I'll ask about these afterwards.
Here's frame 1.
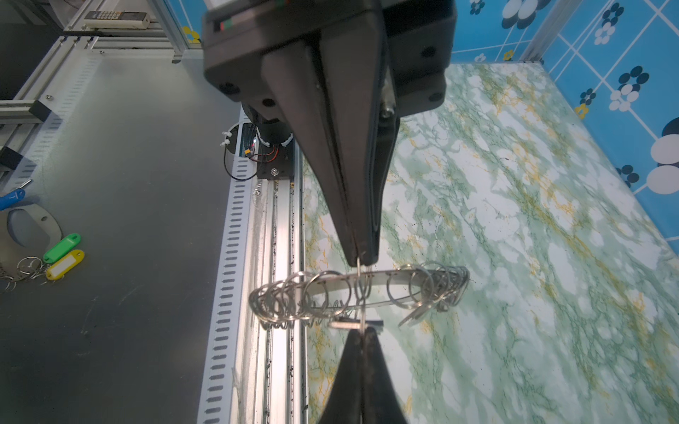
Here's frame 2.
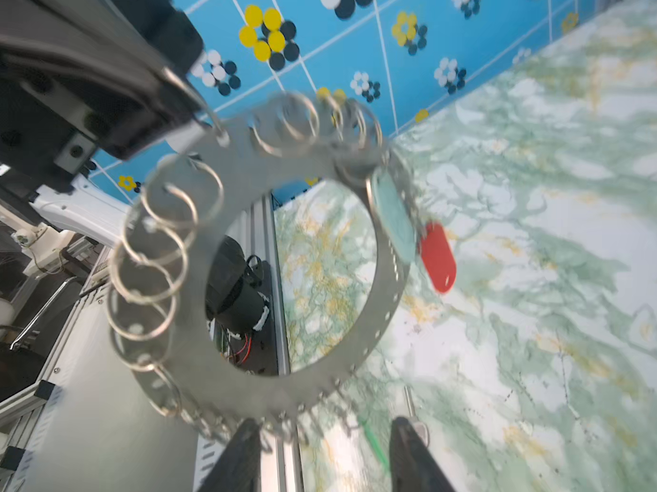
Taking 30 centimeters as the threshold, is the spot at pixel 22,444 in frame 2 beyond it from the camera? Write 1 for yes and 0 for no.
1
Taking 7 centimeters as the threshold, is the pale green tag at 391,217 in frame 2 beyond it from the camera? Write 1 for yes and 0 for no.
1
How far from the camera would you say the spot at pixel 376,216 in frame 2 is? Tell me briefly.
Maybe 12.9 centimeters.
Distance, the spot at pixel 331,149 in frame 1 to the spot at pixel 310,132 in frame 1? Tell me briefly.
Straight line: 1.0 centimeters.
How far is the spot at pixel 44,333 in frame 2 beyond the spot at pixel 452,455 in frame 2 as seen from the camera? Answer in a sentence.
It's 107.6 centimeters farther away.
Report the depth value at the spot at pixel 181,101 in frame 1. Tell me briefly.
Close to 53.1 centimeters.
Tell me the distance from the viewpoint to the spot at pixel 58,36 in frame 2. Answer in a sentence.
It's 9.3 centimeters away.
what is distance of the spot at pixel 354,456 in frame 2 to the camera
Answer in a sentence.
The camera is 29.7 centimeters from the spot at pixel 354,456 in frame 2.
